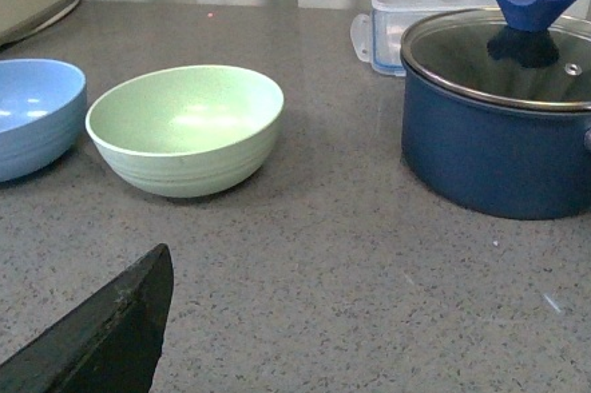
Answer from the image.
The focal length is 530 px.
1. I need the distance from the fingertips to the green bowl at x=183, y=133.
About 0.350 metres from the green bowl at x=183, y=133.
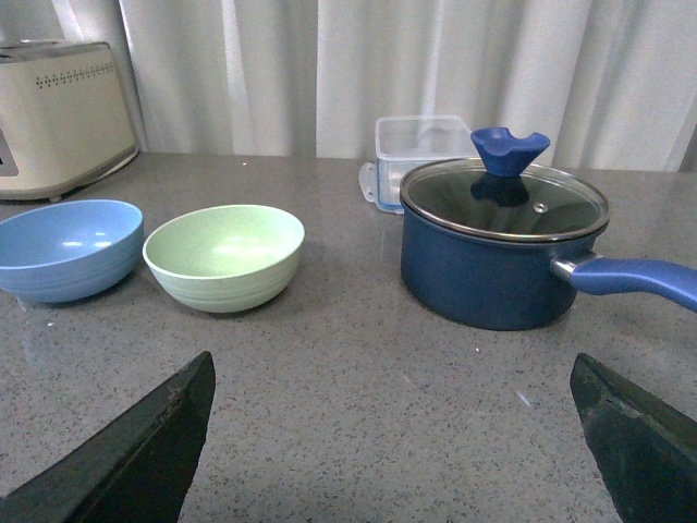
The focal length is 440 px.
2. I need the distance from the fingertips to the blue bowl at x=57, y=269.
About 0.335 metres from the blue bowl at x=57, y=269.
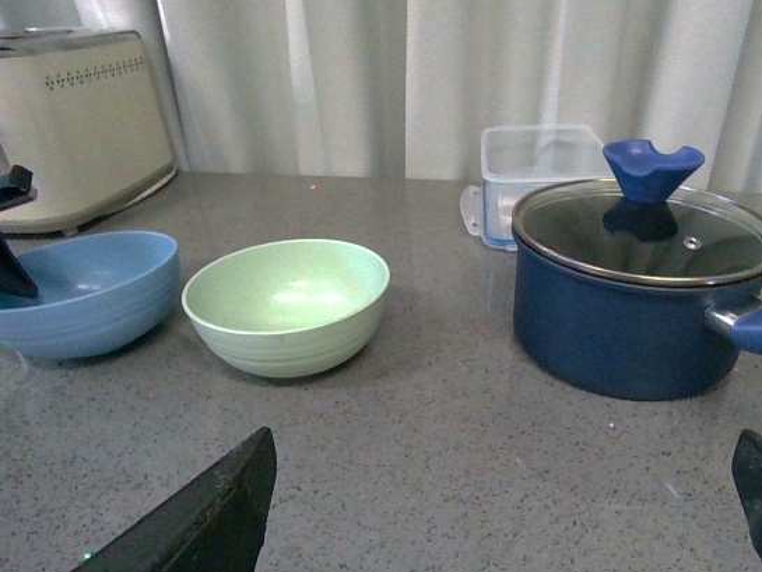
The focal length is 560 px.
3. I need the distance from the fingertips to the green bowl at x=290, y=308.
About 0.351 metres from the green bowl at x=290, y=308.
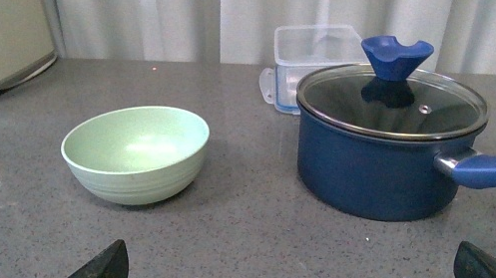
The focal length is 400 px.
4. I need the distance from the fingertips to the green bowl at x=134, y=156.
About 0.350 metres from the green bowl at x=134, y=156.
